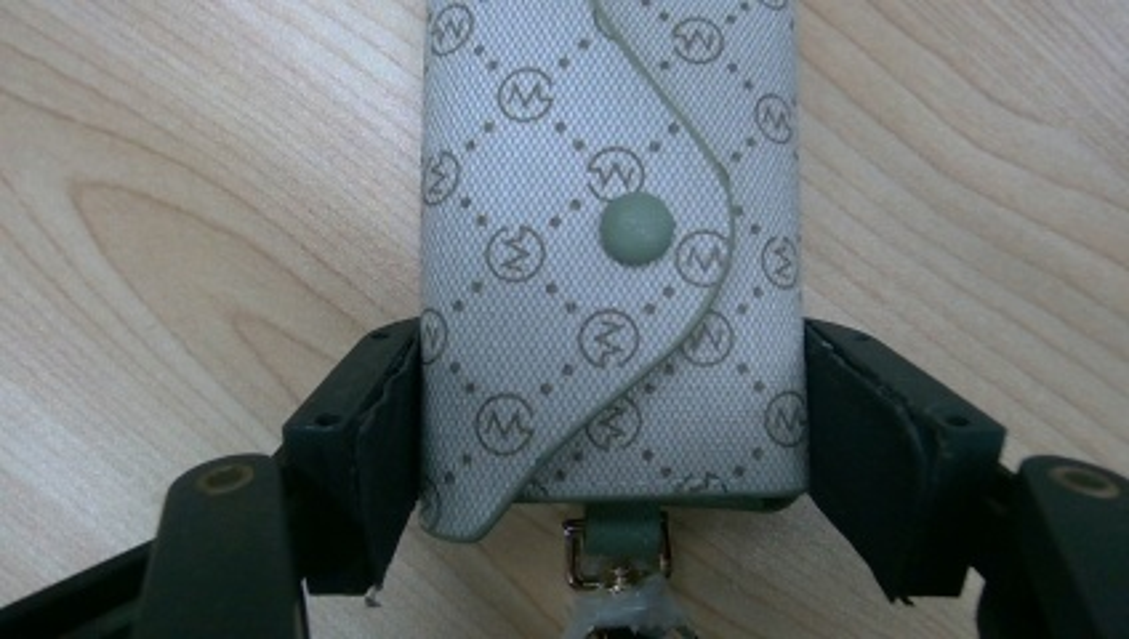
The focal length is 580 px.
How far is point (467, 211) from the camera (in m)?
0.080
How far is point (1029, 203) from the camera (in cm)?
11.4
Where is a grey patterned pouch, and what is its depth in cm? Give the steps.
Location: (613, 240)
Edges: (424, 270), (797, 270)
Span in the image = 797 − 424 = 373 px
Real span ≈ 5.3 cm
Distance = focal length × real span / span in the image = 580 × 5.3 / 373 = 8.2 cm
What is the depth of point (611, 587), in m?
0.086
